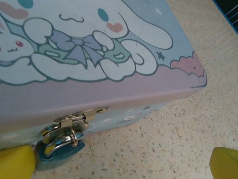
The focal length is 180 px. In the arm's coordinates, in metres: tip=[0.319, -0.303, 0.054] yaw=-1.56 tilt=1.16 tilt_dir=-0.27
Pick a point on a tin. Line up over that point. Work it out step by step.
Tin: pixel (110, 95)
Going straight down, the gripper lands at: (89, 169)
Error right in the picture ≈ -0.024 m, ignoring height (the point only appears right of the landing spot because of the viewpoint)
Error up in the picture ≈ 0.012 m
Picture right, in the arm's axes = (cos(yaw), sin(yaw)) = (cos(-1.56), sin(-1.56)) = (0.011, -1.000)
Picture up, in the arm's axes = (-sin(yaw), cos(yaw)) = (1.000, 0.011)
Move = error right × picture right + error up × picture up = -0.024 × (0.011, -1.000) + 0.012 × (1.000, 0.011) = (0.012, 0.024) m
Goal = tip + move = (0.319, -0.303) + (0.012, 0.024) = (0.331, -0.279) m
Length of the move = √(0.012² + 0.024²) = 0.027 m
Already lined up (within 0.02 m)? 0.027 ≥ 0.02, so no
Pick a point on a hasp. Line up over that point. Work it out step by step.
Hasp: pixel (75, 118)
Going straight down, the gripper lands at: (89, 169)
Error right in the picture ≈ -0.032 m
Error up in the picture ≈ 0.006 m
Picture right, in the arm's axes = (cos(yaw), sin(yaw)) = (cos(-1.56), sin(-1.56)) = (0.011, -1.000)
Picture up, in the arm's axes = (-sin(yaw), cos(yaw)) = (1.000, 0.011)
Move = error right × picture right + error up × picture up = -0.032 × (0.011, -1.000) + 0.006 × (1.000, 0.011) = (0.006, 0.032) m
Goal = tip + move = (0.319, -0.303) + (0.006, 0.032) = (0.325, -0.271) m
Length of the move = √(0.006² + 0.032²) = 0.033 m
Already lined up (within 0.02 m)? 0.033 ≥ 0.02, so no
